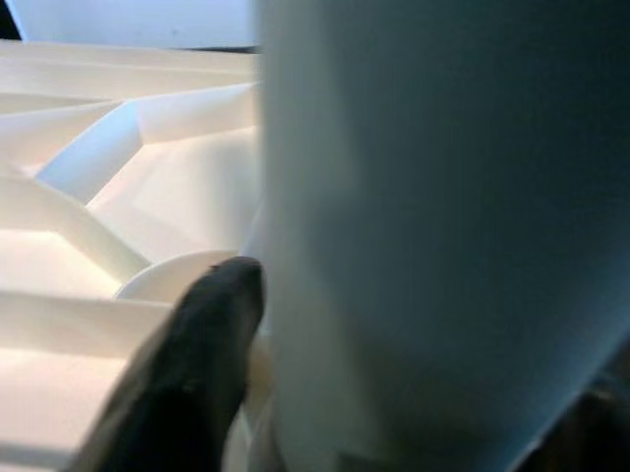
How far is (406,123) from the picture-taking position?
45mm

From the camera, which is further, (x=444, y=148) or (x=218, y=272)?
(x=218, y=272)

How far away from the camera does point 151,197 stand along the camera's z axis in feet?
0.675

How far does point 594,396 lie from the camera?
63mm

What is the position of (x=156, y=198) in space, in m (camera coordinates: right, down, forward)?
(-0.081, -0.017, 0.205)

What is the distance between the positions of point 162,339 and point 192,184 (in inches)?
6.50

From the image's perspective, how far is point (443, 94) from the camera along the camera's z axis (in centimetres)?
4.3

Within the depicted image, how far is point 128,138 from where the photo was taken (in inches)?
9.45

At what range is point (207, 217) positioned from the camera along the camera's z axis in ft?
0.627

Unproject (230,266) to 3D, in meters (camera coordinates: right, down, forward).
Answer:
(-0.018, 0.008, 0.087)

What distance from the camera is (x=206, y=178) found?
8.84 inches

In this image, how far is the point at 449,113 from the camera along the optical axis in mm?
44

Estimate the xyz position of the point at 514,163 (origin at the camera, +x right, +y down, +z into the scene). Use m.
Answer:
(0.023, -0.008, 0.045)

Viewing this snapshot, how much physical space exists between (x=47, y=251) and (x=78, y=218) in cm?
1.7

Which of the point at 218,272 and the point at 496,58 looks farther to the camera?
the point at 218,272

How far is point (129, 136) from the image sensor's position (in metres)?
0.241

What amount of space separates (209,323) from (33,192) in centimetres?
14.8

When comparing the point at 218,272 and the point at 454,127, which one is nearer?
the point at 454,127

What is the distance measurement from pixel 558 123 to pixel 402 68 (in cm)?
1.8
